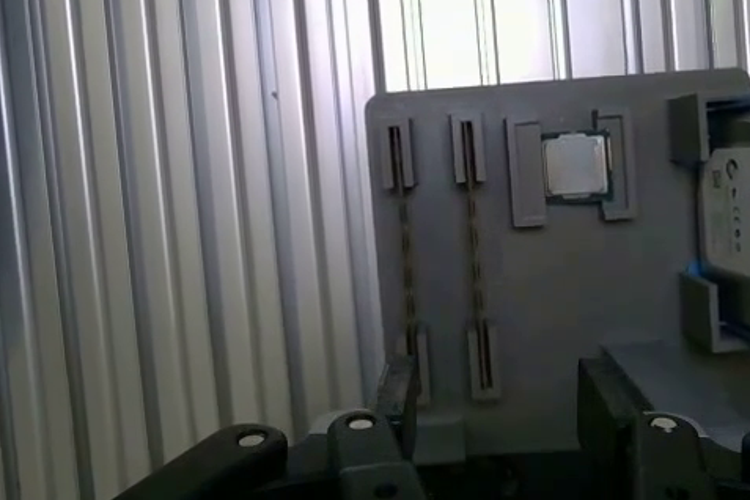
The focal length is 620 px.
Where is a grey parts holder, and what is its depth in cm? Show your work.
Pixel: (535, 277)
Edges: (380, 280), (695, 255)
Size in pixels = sqrt((695 - 380)^2 + (280 - 255)^2) = 316 px
Physical size: about 16.8 cm
Depth = focal length * physical size / size in pixels = 620 * 16.8 / 316 = 33.0 cm
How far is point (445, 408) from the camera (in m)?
0.332
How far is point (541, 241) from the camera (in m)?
0.329
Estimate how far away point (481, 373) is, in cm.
31.8
